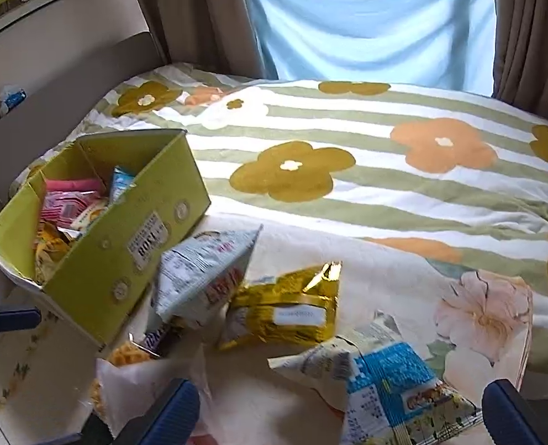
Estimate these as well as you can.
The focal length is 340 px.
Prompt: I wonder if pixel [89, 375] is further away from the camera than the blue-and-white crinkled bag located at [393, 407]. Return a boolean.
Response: True

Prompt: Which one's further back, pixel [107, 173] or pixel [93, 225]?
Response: pixel [107, 173]

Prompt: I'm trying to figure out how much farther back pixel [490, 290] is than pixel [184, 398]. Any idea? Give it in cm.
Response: 18.7

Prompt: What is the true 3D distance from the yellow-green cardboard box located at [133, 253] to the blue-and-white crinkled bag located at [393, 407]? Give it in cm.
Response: 30.3

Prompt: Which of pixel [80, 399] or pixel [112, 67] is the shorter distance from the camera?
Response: pixel [80, 399]

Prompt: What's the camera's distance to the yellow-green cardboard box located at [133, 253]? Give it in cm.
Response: 35.8

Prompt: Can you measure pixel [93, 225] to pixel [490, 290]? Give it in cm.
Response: 40.1

